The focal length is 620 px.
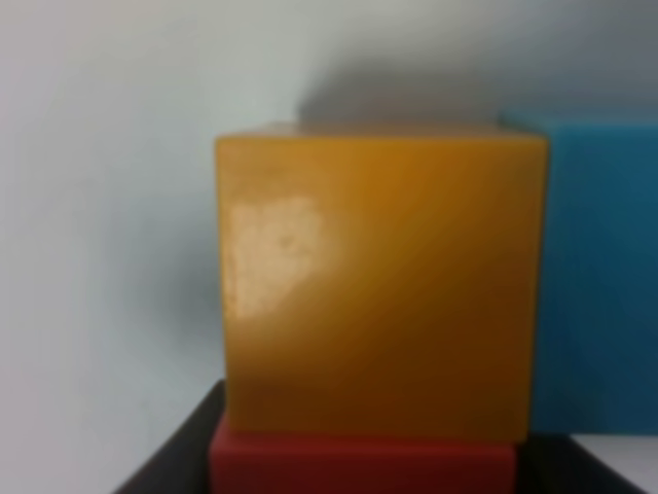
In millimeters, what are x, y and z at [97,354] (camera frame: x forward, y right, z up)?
(154, -57, -26)

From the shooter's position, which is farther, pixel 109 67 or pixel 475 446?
pixel 109 67

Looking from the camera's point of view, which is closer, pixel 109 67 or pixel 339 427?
pixel 339 427

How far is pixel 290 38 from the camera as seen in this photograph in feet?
0.41

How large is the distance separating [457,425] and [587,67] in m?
0.07

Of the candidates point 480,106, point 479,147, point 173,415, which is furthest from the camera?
point 173,415

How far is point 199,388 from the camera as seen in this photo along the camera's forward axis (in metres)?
0.15

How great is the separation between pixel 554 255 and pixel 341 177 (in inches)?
1.13

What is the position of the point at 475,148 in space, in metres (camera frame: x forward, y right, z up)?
(0.075, 0.017, 0.012)

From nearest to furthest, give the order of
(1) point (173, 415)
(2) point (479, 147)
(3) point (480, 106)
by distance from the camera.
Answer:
(2) point (479, 147), (3) point (480, 106), (1) point (173, 415)

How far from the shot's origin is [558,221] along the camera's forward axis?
0.08 m

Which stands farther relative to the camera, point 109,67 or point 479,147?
point 109,67

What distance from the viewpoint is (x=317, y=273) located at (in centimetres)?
8.1

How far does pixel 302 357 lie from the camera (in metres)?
0.08

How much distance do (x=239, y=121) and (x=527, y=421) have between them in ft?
0.27

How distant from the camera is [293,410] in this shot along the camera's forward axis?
8.6cm

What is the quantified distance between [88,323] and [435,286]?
103 mm

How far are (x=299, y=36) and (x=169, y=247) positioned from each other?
0.06 metres

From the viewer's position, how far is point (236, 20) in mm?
125

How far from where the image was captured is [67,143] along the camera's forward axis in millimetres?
139

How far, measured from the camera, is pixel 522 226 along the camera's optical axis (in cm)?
7.7

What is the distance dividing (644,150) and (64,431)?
0.493ft

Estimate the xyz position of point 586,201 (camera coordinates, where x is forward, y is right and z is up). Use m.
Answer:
(0.077, 0.031, 0.006)
